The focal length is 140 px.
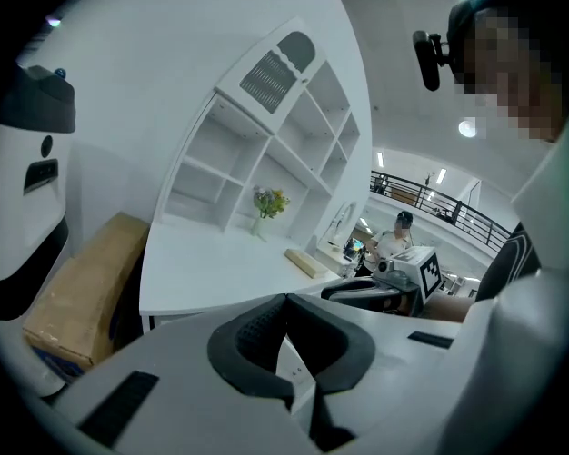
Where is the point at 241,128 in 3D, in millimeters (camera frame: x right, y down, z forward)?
(-211, -484, 569)

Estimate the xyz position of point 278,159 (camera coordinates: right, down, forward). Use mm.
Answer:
(-40, -462, 871)

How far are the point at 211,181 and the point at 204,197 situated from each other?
10.1 centimetres

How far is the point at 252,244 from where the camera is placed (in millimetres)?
722

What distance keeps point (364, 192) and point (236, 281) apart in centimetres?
276.6

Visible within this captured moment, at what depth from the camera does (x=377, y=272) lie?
0.23 m

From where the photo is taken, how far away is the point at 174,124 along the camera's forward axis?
0.45 m

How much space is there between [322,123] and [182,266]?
1042 mm

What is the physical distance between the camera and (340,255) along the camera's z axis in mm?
2070

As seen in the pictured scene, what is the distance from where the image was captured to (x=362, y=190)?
2.28 metres

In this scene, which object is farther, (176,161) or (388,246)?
(388,246)

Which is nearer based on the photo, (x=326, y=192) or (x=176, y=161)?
(x=176, y=161)

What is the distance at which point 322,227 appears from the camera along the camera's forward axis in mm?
1828

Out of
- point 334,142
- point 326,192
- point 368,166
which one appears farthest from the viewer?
point 368,166

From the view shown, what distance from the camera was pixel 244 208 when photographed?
3.020 ft

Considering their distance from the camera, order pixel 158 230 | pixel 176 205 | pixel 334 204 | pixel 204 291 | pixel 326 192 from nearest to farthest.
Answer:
pixel 204 291, pixel 158 230, pixel 176 205, pixel 326 192, pixel 334 204

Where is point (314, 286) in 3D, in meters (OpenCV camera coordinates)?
(0.139, 0.280, 0.609)

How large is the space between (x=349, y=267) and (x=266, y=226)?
147.8 cm

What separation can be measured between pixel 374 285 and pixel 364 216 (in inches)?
217.98

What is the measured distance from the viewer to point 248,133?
0.59 metres

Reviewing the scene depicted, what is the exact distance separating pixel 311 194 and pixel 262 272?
962mm

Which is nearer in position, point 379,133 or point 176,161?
point 176,161

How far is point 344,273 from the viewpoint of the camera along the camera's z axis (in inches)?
74.01
